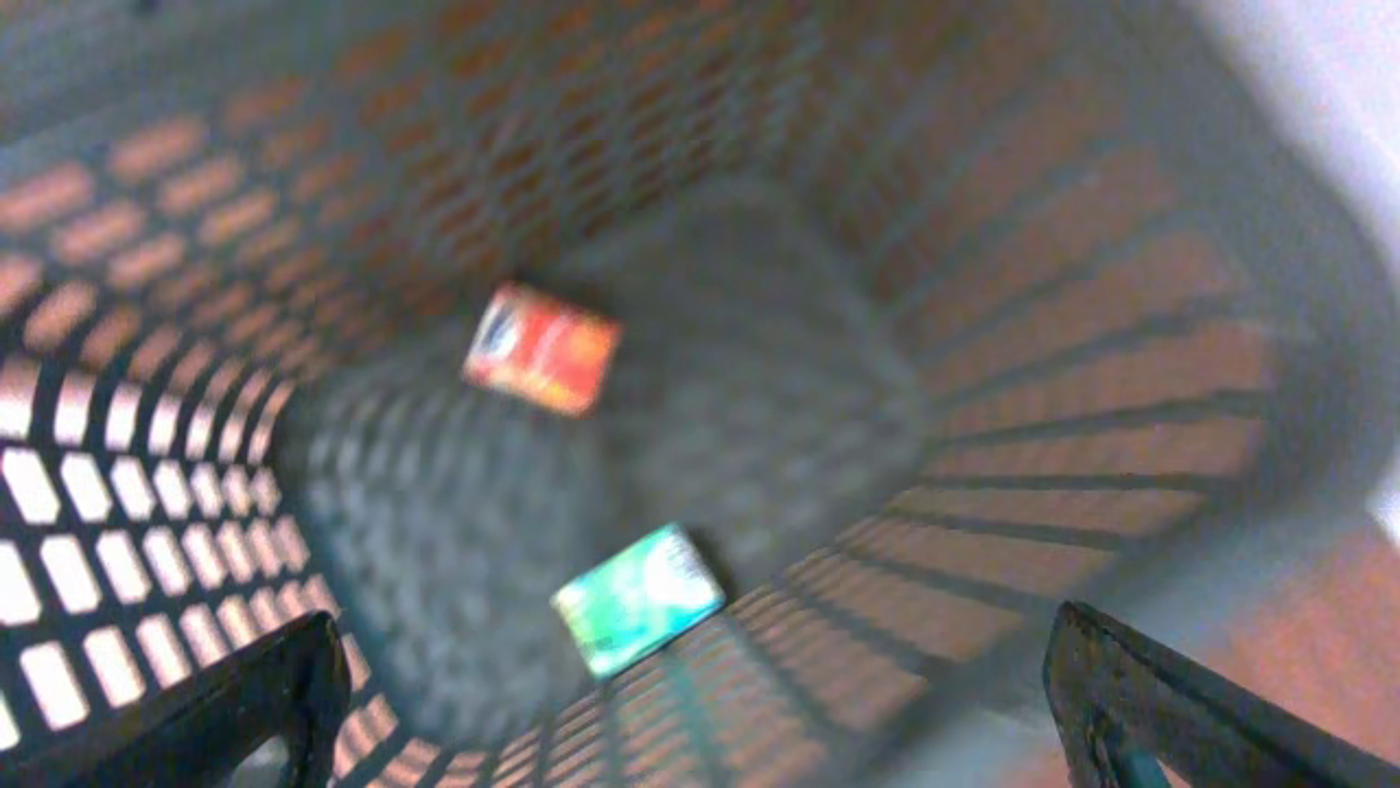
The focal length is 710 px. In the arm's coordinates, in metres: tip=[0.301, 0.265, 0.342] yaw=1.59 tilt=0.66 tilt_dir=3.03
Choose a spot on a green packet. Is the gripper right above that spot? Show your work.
Green packet: at (648, 594)
Spot straight below the gripper: (645, 565)
Error right in the picture ≈ 0.002 m
Error up in the picture ≈ -0.015 m
Picture right, in the arm's axes = (cos(yaw), sin(yaw)) = (cos(1.59), sin(1.59)) = (-0.019, 1.000)
Picture up, in the arm's axes = (-sin(yaw), cos(yaw)) = (-1.000, -0.019)
Move = error right × picture right + error up × picture up = 0.002 × (-0.019, 1.000) + (-0.015) × (-1.000, -0.019) = (0.015, 0.002) m
New position = tip + move = (0.301, 0.265) + (0.015, 0.002) = (0.316, 0.267) m
Distance to move = √(0.015² + 0.002²) = 0.015 m
Lined up (within 0.02 m)? 0.015 < 0.02, so yes
